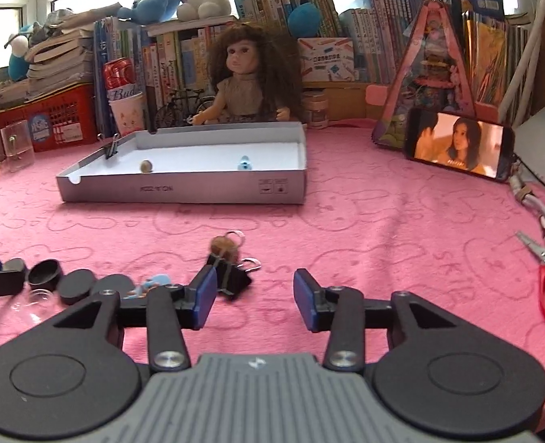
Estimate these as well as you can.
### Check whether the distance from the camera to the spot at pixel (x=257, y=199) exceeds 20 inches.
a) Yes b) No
b

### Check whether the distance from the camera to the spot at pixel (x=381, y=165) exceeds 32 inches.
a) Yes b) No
b

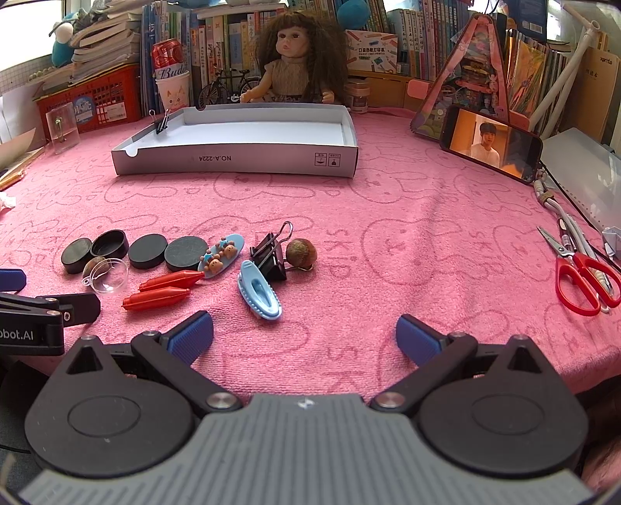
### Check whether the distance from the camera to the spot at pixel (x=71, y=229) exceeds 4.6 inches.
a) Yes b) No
a

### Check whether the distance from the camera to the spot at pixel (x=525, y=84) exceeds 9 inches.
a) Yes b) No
a

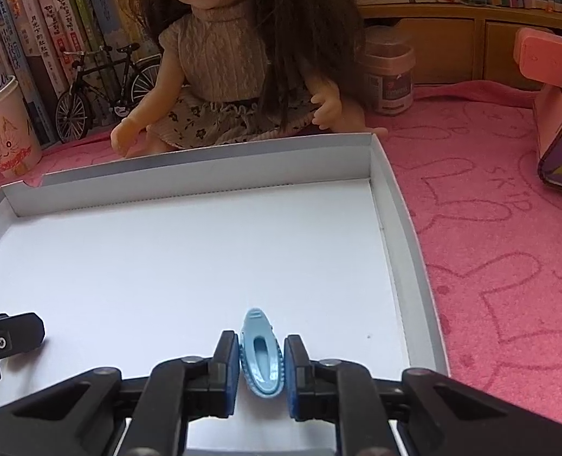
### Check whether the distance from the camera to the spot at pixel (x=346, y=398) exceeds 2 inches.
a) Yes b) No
a

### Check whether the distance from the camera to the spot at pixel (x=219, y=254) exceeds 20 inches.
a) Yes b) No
b

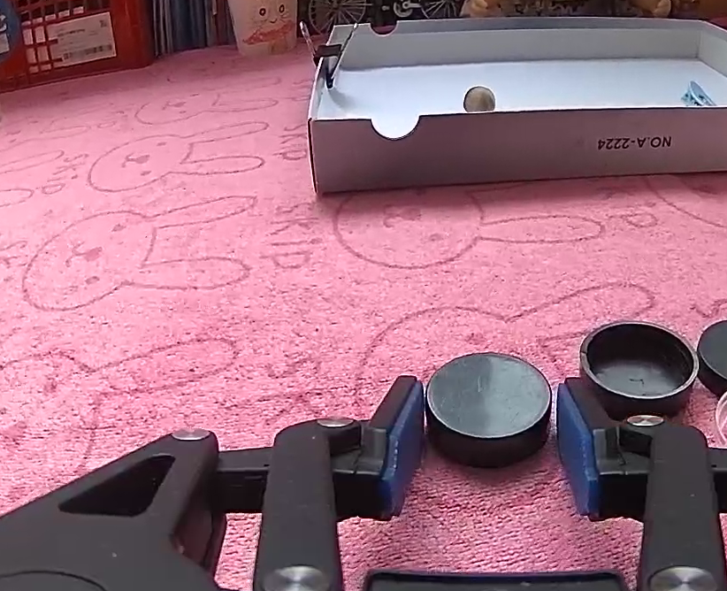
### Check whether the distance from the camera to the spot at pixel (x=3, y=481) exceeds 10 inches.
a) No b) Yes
a

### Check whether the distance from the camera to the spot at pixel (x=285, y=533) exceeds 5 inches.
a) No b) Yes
a

